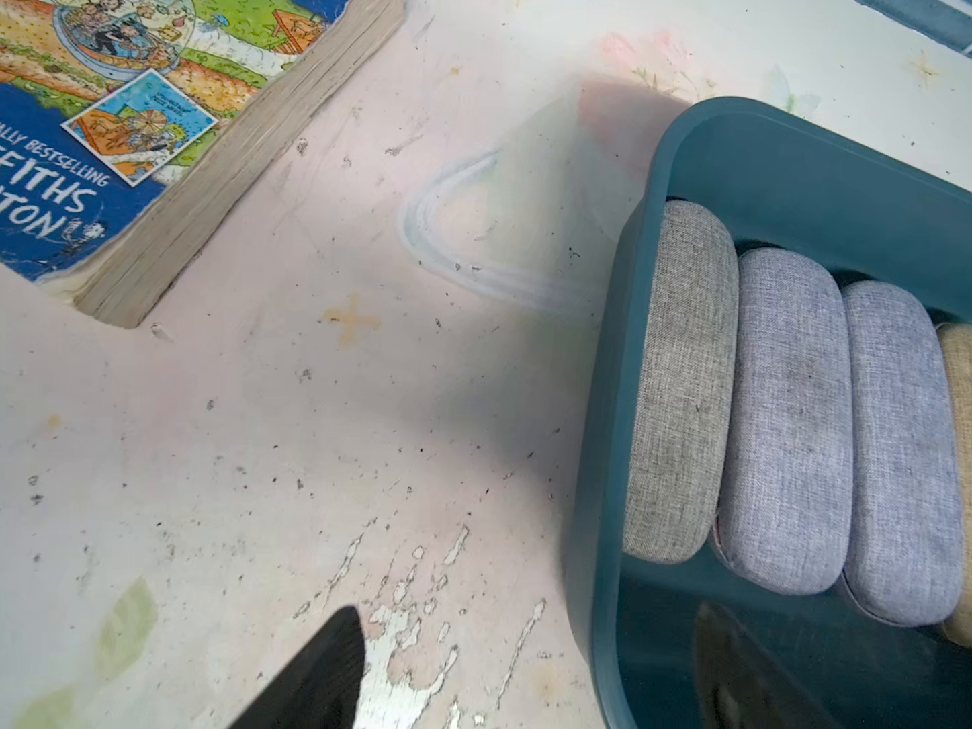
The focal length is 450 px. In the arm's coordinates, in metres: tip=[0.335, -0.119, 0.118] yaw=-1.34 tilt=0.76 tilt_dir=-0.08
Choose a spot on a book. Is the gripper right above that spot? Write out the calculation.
Book: at (119, 61)
Where the gripper would land: (460, 536)
Gap right in the image ≈ -0.142 m
Gap up in the image ≈ 0.172 m
Image right, in the arm's axes = (cos(yaw), sin(yaw)) = (cos(-1.34), sin(-1.34)) = (0.229, -0.973)
Image up, in the arm's axes = (-sin(yaw), cos(yaw)) = (0.973, 0.229)
Move = gap right × image right + gap up × image up = -0.142 × (0.229, -0.973) + 0.172 × (0.973, 0.229) = (0.135, 0.178) m
New position = tip + move = (0.335, -0.119) + (0.135, 0.178) = (0.470, 0.059) m
Distance to move = √(0.135² + 0.178²) = 0.223 m
Lined up (within 0.02 m)? 0.223 ≥ 0.02, so no
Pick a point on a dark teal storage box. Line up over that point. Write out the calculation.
Dark teal storage box: at (805, 193)
Where the gripper would land: (460, 536)
Gap right in the image ≈ 0.159 m
Gap up in the image ≈ 0.152 m
Image right, in the arm's axes = (cos(yaw), sin(yaw)) = (cos(-1.34), sin(-1.34)) = (0.229, -0.973)
Image up, in the arm's axes = (-sin(yaw), cos(yaw)) = (0.973, 0.229)
Move = gap right × image right + gap up × image up = 0.159 × (0.229, -0.973) + 0.152 × (0.973, 0.229) = (0.184, -0.120) m
New position = tip + move = (0.335, -0.119) + (0.184, -0.120) = (0.519, -0.239) m
Distance to move = √(0.184² + (-0.120)²) = 0.220 m
Lined up before the move (within 0.02 m)? 0.220 ≥ 0.02, so no
